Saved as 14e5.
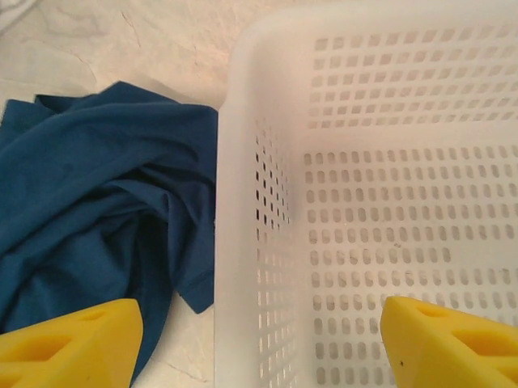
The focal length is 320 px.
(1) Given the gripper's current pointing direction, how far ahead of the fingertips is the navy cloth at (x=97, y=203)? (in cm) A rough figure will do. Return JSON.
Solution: {"estimate_cm": 12}
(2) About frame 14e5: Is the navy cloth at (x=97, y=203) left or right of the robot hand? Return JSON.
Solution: {"estimate": "left"}
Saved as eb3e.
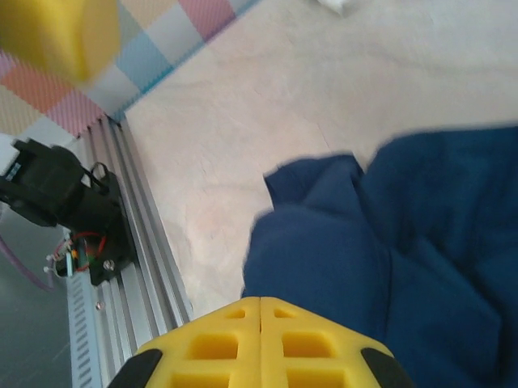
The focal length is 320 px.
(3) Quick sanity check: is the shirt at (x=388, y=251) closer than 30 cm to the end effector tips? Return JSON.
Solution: {"estimate": true}
